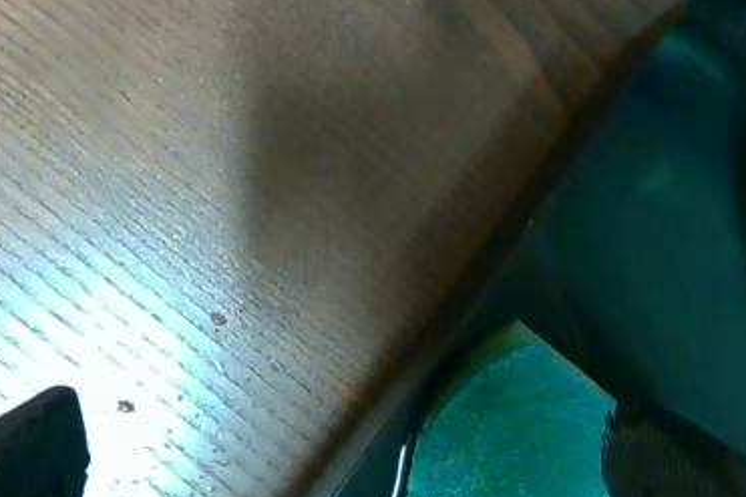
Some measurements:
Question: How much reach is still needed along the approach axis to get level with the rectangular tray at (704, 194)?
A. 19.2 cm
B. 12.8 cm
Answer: B

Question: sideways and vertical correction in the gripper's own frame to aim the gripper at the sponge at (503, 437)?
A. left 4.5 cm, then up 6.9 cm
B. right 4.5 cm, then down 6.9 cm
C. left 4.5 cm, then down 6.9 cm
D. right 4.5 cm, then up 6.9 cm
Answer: B

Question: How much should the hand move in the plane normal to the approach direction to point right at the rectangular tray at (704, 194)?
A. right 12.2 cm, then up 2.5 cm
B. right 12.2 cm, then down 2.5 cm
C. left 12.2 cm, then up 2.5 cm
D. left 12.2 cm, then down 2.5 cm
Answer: B

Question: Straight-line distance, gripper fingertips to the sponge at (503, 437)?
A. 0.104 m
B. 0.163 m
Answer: A

